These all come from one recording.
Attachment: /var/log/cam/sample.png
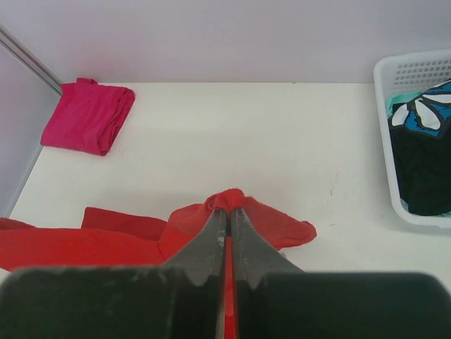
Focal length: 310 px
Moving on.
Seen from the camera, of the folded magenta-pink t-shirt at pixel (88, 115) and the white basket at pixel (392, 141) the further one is the folded magenta-pink t-shirt.
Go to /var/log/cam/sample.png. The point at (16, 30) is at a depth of thirty-two inches.
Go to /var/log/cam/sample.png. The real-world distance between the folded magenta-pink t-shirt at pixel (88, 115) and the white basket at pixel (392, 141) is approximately thirty inches.
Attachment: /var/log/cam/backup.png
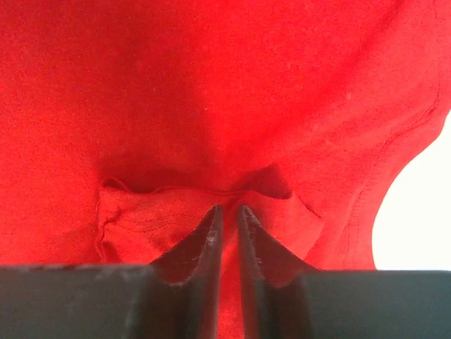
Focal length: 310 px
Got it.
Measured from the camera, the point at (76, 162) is six inches away.
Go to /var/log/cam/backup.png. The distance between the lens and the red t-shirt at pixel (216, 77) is five inches.
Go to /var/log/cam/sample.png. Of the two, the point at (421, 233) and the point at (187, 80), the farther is the point at (187, 80).
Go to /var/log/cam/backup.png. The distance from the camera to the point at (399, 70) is six inches.
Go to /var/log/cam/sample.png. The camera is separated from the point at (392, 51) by twenty-five inches.
